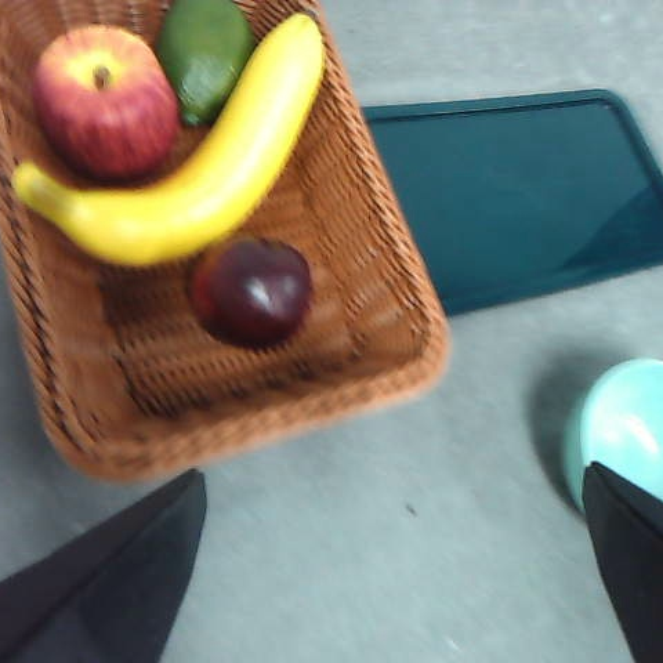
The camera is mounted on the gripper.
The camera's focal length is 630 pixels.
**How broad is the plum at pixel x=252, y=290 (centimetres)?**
The plum at pixel x=252, y=290: about 6cm.

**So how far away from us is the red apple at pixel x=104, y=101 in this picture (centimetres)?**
It's roughly 31cm from the lens.

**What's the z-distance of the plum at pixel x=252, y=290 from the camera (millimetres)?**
The camera is 302mm from the plum at pixel x=252, y=290.

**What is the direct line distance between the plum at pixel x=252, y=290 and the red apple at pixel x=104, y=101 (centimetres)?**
Around 12cm, point to point.

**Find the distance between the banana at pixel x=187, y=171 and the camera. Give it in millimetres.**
Roughly 340mm from the viewpoint.

